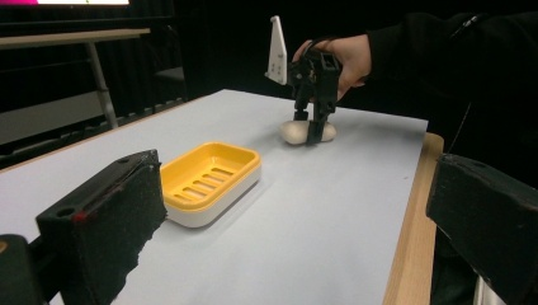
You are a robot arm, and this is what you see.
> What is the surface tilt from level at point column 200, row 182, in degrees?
1
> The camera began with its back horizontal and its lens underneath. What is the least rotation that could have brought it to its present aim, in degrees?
63
